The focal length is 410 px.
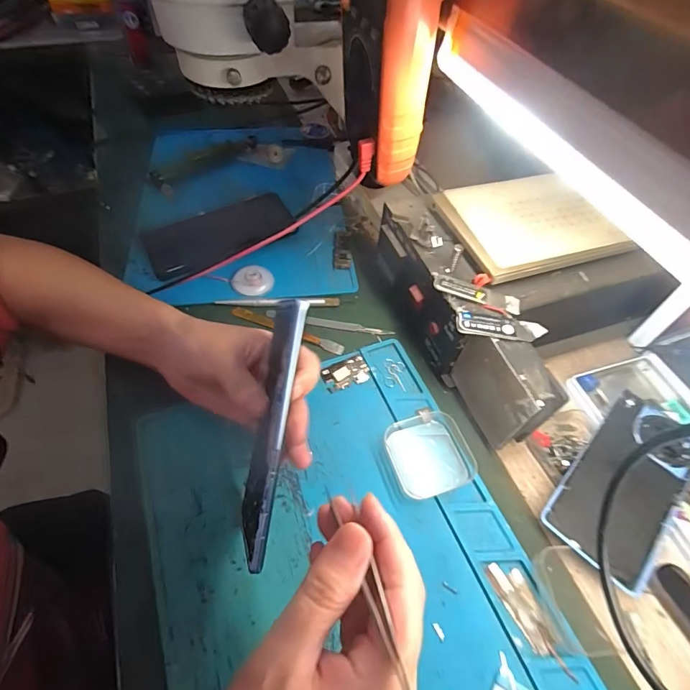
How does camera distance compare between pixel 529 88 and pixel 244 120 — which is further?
pixel 244 120

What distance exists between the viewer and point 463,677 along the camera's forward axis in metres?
0.26

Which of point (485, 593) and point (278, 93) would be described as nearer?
point (485, 593)

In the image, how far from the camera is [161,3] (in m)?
0.32

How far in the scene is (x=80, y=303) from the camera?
0.34 meters

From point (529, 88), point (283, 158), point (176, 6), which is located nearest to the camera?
point (529, 88)

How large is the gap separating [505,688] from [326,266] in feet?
1.28

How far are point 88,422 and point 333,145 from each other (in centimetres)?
111.3

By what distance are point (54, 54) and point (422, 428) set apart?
91.1 cm

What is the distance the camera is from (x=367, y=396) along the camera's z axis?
0.37 m

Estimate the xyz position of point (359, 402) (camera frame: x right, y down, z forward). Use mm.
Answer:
(13, 52, 368)

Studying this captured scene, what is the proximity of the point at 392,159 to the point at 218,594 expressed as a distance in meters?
0.34

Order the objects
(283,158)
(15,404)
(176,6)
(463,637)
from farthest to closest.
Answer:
(15,404) → (283,158) → (176,6) → (463,637)

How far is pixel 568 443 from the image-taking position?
1.124 feet

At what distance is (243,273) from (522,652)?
396mm

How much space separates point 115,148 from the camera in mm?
597

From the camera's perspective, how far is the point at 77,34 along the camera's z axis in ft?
2.43

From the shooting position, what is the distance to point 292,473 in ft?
1.07

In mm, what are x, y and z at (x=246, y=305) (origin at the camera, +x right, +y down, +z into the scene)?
(-103, -41, 428)

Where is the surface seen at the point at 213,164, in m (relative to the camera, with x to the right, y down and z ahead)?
(-0.183, -0.250, 0.568)

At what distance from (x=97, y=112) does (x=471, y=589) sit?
0.78 m

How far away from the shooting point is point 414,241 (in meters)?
0.37

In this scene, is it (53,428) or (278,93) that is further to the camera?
(53,428)
